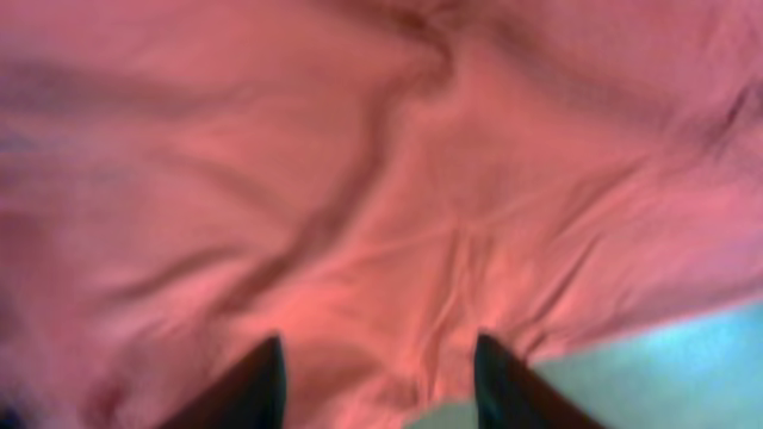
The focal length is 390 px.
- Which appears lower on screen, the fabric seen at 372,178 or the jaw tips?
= the jaw tips
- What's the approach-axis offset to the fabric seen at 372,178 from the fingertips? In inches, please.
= 5.4
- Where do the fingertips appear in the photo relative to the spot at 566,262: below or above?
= below
